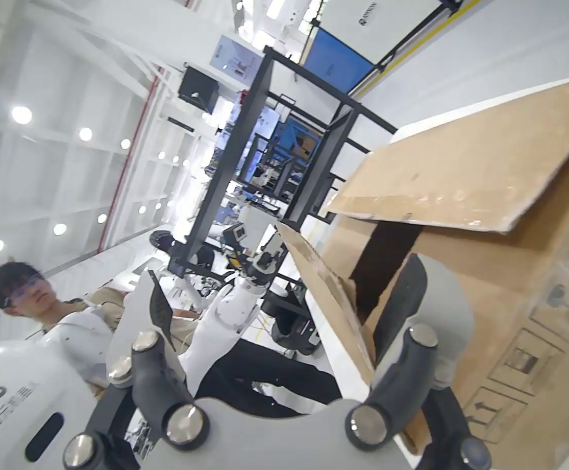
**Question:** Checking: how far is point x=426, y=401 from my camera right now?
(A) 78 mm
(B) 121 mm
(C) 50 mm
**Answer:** (A)

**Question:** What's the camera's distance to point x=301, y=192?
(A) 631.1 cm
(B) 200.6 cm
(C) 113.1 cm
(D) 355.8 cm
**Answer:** (C)

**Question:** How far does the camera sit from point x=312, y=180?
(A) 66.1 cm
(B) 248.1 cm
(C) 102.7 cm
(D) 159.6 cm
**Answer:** (C)

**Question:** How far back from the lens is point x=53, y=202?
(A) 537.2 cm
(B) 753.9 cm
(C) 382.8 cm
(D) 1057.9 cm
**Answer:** (C)

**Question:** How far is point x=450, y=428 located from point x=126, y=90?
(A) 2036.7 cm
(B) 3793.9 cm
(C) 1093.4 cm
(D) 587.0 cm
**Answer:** (D)

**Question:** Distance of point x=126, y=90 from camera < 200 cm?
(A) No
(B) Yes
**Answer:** (A)

